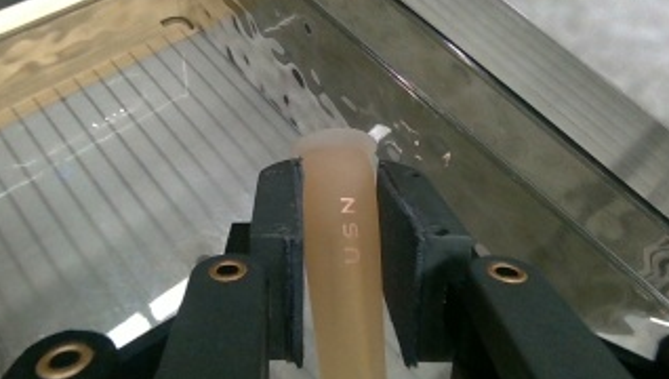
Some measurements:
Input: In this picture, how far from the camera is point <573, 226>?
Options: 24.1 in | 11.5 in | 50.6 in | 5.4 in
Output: 5.4 in
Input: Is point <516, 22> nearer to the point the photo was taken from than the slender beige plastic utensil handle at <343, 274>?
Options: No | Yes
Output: No
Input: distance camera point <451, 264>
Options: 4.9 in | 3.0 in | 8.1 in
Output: 3.0 in
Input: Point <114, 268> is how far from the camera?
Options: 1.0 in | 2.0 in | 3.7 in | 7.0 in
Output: 7.0 in
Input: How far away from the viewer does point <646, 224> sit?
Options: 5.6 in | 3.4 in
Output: 5.6 in
